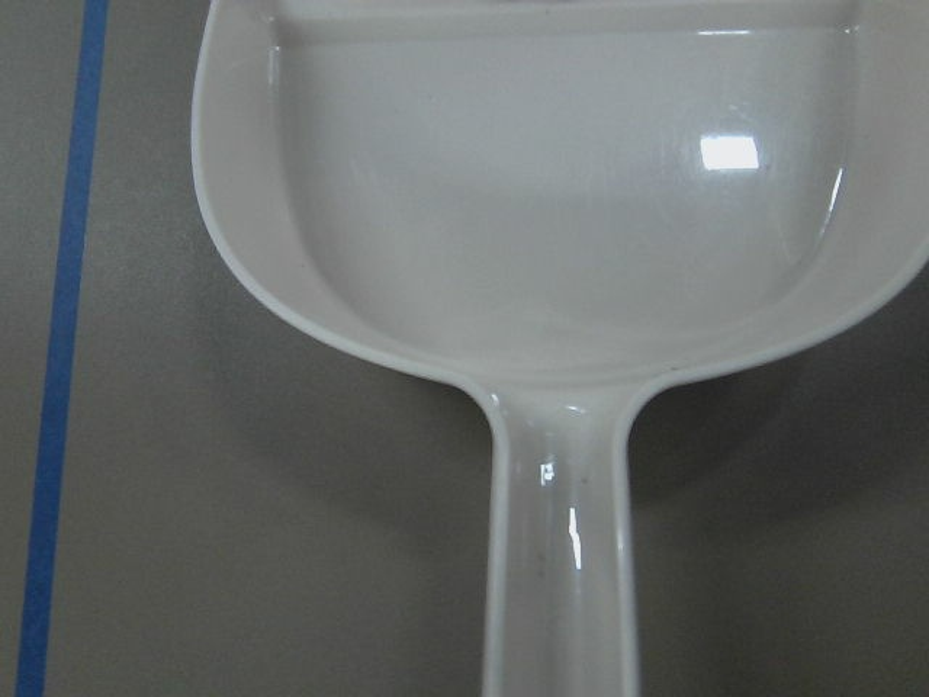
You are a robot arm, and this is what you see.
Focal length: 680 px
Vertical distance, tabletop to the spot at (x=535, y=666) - 5.9 cm
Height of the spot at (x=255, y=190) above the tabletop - 1.8 cm
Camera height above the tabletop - 22.4 cm
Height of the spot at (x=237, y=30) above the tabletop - 2.0 cm
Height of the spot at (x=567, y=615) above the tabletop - 5.8 cm
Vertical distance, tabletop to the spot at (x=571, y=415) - 5.3 cm
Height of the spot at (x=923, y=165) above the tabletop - 3.3 cm
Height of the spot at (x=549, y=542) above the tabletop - 5.7 cm
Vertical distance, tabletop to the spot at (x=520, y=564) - 5.8 cm
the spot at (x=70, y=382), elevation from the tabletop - 0.0 cm
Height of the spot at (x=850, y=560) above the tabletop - 0.0 cm
